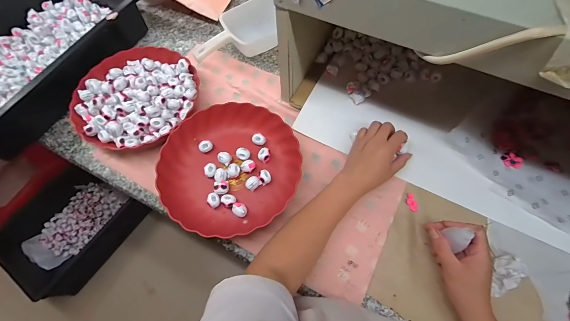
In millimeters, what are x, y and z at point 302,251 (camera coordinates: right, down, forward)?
(26, 134, 381)

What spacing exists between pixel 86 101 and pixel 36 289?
94.8 centimetres

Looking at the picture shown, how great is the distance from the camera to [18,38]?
0.609m

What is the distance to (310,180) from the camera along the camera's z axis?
0.481 m

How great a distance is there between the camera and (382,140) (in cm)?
43.7

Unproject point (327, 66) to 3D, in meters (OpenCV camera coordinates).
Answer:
(0.090, -0.200, 0.549)

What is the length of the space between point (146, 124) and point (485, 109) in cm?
65.0

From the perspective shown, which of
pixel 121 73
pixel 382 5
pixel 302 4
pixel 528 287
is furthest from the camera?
pixel 121 73

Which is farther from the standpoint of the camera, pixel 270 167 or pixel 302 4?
pixel 270 167

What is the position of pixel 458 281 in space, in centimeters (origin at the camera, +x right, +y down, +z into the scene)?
(23.8, 16.7, 35.4)

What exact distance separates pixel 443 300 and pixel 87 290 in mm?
1339

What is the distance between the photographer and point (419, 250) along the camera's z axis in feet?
1.378

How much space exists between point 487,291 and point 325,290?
21.6 cm

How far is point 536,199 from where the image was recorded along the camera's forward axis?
423 mm

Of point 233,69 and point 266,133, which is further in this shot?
point 233,69

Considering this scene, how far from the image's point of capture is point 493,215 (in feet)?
1.476

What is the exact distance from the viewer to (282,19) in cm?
36.9

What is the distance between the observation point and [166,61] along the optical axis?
1.856ft

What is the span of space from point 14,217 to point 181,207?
1.158 m

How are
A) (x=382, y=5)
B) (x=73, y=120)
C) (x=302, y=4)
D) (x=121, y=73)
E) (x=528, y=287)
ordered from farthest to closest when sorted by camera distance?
(x=121, y=73)
(x=73, y=120)
(x=528, y=287)
(x=302, y=4)
(x=382, y=5)

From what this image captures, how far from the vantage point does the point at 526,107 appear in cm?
47.6

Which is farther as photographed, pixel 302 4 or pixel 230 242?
pixel 230 242

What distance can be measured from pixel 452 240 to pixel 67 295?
1385 mm
